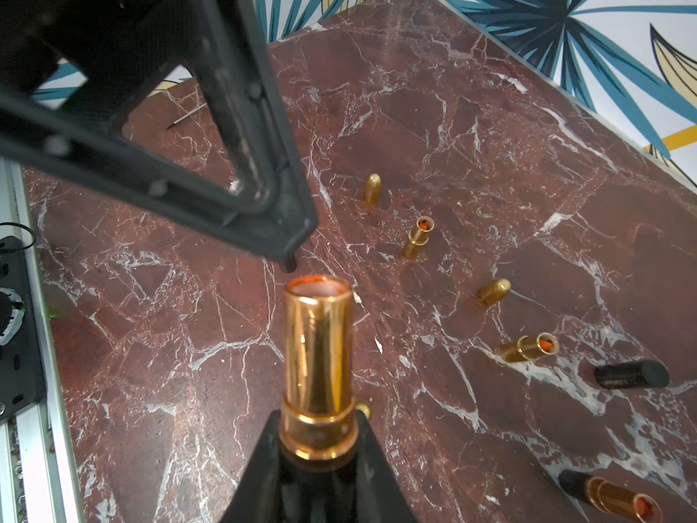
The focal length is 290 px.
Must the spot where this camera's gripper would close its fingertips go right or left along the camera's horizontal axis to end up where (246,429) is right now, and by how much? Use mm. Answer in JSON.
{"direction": "left", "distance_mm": 86}

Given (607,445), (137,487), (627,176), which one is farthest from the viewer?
(627,176)

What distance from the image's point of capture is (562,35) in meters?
0.451

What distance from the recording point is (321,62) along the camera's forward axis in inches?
18.19

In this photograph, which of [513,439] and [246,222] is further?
[513,439]

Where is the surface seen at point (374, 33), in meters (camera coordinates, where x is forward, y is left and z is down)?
(0.494, -0.040, -0.355)

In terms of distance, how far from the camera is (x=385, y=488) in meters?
0.066

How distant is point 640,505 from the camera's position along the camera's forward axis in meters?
0.217

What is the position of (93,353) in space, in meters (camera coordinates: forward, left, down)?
(0.280, 0.268, 0.091)

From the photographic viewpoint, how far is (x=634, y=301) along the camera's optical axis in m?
0.339

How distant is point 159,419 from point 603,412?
1.346 feet

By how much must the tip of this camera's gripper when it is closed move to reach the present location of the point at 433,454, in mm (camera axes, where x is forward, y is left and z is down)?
(177, -84, 109)

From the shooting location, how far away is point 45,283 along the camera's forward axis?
303mm

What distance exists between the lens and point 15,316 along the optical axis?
27.0cm

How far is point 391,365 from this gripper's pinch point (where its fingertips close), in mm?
214

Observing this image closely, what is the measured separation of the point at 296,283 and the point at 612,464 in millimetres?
354

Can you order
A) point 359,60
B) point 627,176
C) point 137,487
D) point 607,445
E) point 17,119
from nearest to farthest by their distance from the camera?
point 17,119 → point 137,487 → point 607,445 → point 627,176 → point 359,60

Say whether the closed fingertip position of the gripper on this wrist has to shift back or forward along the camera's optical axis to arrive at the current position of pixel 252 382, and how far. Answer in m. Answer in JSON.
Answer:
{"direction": "forward", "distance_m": 0.186}

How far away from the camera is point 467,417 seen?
0.286 meters

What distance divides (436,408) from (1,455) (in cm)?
41.0

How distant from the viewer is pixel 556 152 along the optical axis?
410mm

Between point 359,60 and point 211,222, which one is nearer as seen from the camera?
point 211,222

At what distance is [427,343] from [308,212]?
267 millimetres

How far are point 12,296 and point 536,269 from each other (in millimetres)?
573

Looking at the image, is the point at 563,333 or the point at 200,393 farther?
the point at 563,333

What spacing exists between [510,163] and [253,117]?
0.417 metres

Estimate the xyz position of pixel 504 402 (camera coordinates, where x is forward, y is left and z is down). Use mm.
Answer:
(293, -142, 121)
